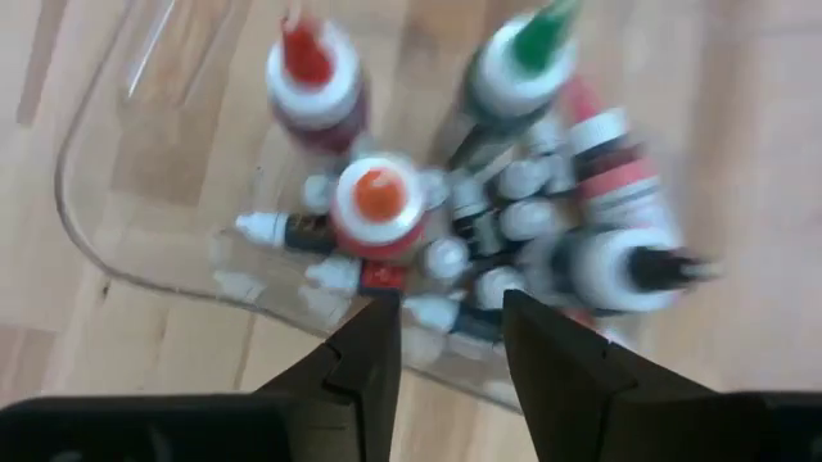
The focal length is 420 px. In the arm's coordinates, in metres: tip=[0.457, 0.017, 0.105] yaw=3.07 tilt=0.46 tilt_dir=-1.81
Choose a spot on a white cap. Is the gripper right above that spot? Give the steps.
White cap: pixel (489, 288)
Spot straight below the gripper: (413, 288)
Offset right in the picture ≈ 0.030 m
Offset up in the picture ≈ 0.001 m
Picture right, in the arm's axes = (cos(yaw), sin(yaw)) = (cos(3.07), sin(3.07)) = (-0.997, 0.072)
Picture up, in the arm's axes = (-sin(yaw), cos(yaw)) = (-0.072, -0.997)
Move = offset right × picture right + offset up × picture up = 0.030 × (-0.997, 0.072) + 0.001 × (-0.072, -0.997) = (-0.030, 0.001) m
New position = tip + move = (0.457, 0.017) + (-0.030, 0.001) = (0.427, 0.018) m
Length of the move = √((-0.030)² + 0.001²) = 0.030 m
Lined up (within 0.02 m)? 0.030 ≥ 0.02, so no
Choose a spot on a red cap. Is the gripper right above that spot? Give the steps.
Red cap: pixel (306, 58)
Spot straight below the gripper: (413, 288)
Offset right in the picture ≈ -0.040 m
Offset up in the picture ≈ 0.067 m
Picture right, in the arm's axes = (cos(yaw), sin(yaw)) = (cos(3.07), sin(3.07)) = (-0.997, 0.072)
Picture up, in the arm's axes = (-sin(yaw), cos(yaw)) = (-0.072, -0.997)
Move = offset right × picture right + offset up × picture up = -0.040 × (-0.997, 0.072) + 0.067 × (-0.072, -0.997) = (0.035, -0.070) m
New position = tip + move = (0.457, 0.017) + (0.035, -0.070) = (0.492, -0.053) m
Length of the move = √(0.035² + (-0.070)²) = 0.078 m
Lined up (within 0.02 m)? 0.078 ≥ 0.02, so no
